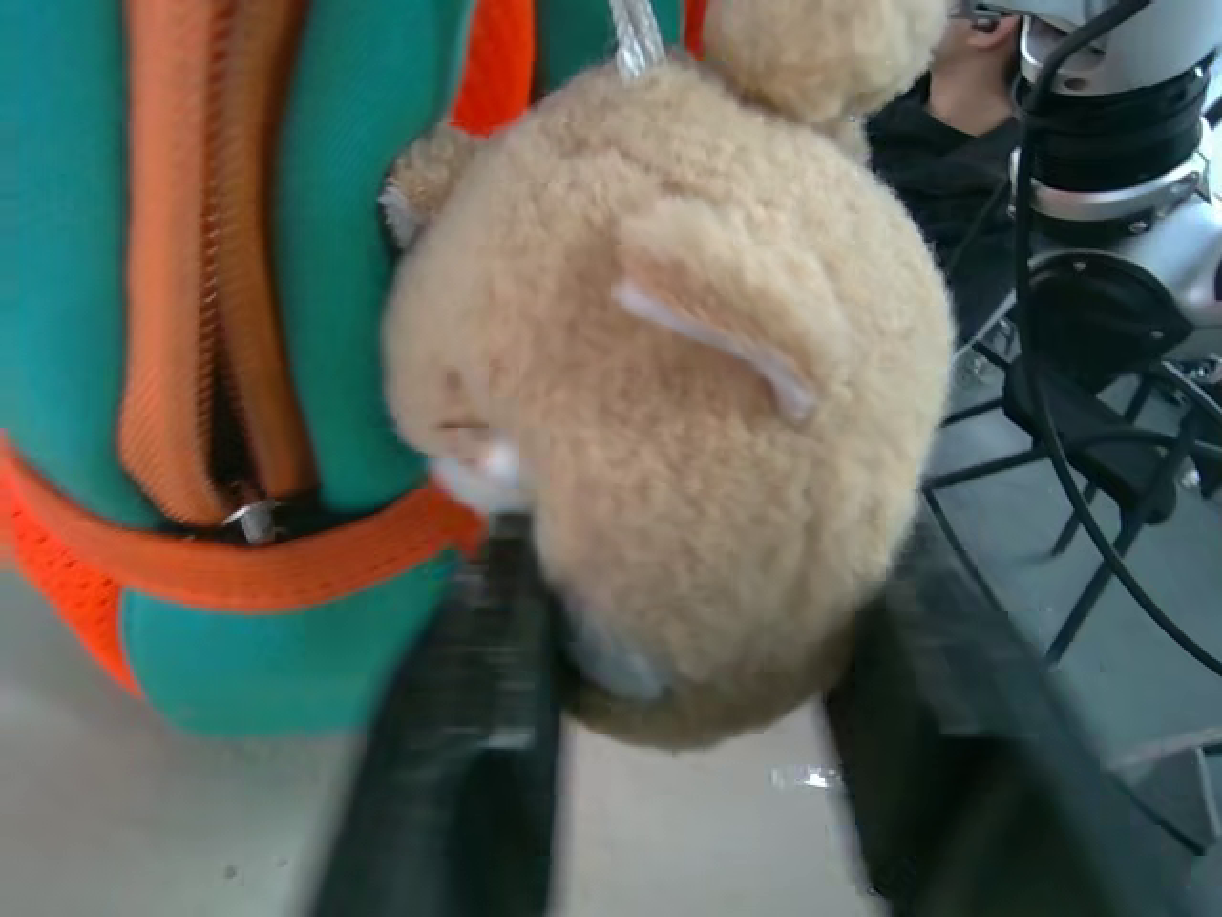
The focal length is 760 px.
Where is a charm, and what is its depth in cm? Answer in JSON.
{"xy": [669, 384], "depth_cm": 6.4}
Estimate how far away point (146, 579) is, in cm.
10.3
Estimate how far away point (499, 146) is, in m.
0.07
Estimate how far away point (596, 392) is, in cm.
6.6
